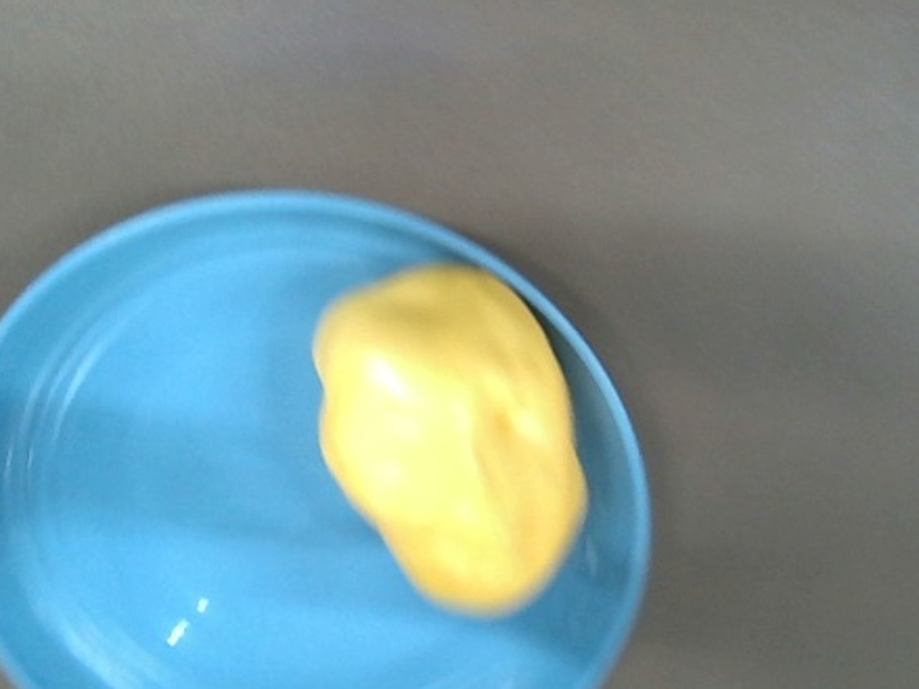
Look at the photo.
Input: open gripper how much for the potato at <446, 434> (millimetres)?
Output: 60 millimetres or so.
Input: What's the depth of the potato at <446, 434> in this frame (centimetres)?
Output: The camera is 18.2 centimetres from the potato at <446, 434>.
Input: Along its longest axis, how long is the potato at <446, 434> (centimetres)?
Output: Approximately 9.1 centimetres.
